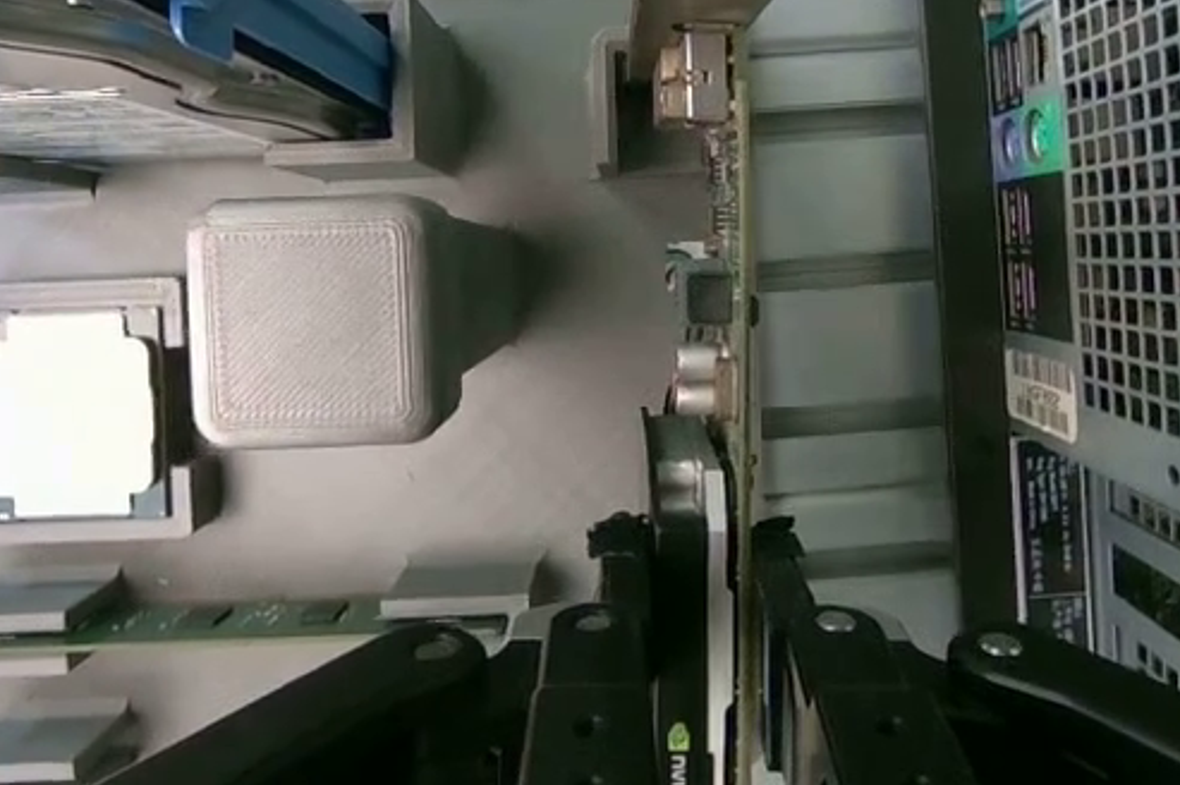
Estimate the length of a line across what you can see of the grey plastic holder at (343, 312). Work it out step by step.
Actual size ≈ 2.8 cm
Edge pixels: (350, 196), (357, 443)
Size in the image = √((357 − 350)² + (443 − 196)²) = 247 px
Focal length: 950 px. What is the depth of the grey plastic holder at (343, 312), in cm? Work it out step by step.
Distance from the camera = focal length × actual size ÷ size in the image = 950 × 2.8 ÷ 247 = 10.8 cm
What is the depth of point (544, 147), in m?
0.250
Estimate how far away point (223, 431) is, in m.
0.108
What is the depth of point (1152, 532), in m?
0.195
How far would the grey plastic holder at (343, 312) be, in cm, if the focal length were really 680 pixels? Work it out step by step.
Distance from the camera = focal length × actual size ÷ size in the image = 680 × 2.8 ÷ 247 = 7.7 cm
